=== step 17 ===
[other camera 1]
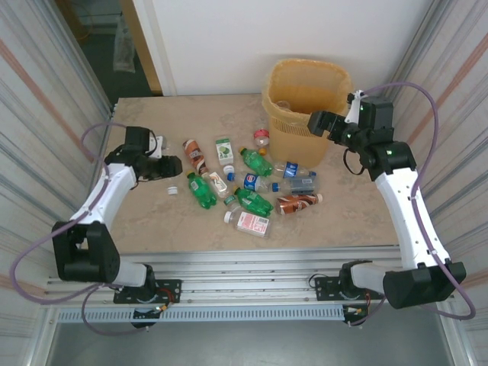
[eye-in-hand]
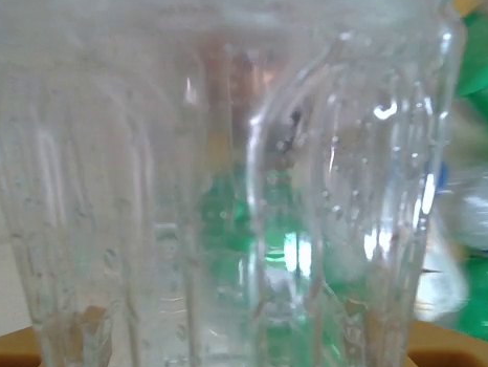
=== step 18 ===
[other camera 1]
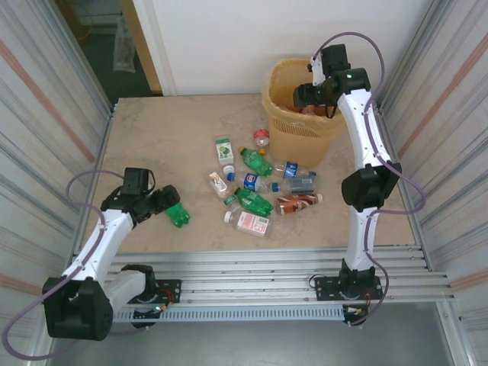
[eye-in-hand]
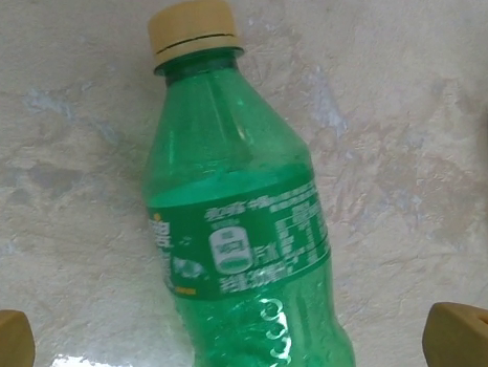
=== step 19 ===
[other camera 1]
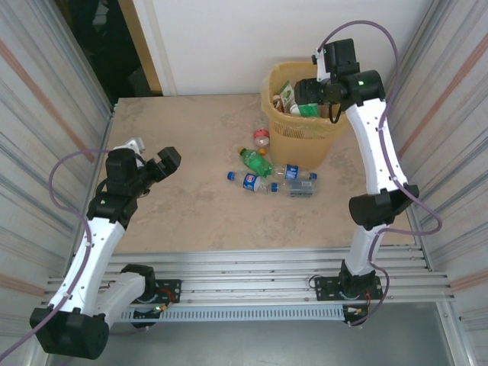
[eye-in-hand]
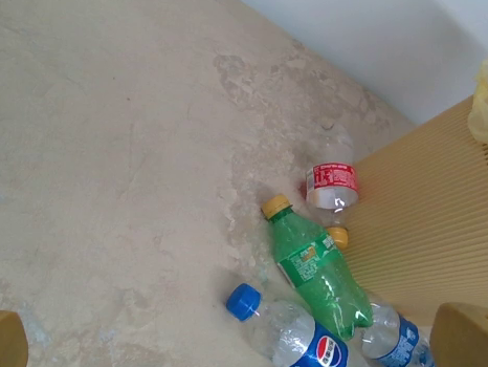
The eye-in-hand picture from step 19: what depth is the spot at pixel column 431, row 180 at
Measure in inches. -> 17.0
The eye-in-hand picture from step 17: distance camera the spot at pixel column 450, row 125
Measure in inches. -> 12.3
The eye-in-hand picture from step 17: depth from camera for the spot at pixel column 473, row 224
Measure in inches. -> 10.6
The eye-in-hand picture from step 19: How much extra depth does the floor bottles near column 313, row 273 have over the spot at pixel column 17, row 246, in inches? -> 5.1
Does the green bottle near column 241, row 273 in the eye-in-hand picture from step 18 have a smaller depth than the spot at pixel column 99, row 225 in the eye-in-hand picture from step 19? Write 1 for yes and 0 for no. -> 1
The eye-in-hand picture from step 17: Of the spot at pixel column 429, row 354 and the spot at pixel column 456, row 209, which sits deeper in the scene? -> spot at pixel column 456, row 209
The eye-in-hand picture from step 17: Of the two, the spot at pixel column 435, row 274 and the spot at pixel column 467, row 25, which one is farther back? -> spot at pixel column 467, row 25
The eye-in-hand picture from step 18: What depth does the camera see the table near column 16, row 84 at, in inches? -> 5.9
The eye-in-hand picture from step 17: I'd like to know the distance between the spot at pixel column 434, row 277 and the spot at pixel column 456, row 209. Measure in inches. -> 2.8
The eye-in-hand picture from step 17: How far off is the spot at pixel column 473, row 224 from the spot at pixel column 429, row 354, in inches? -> 9.0
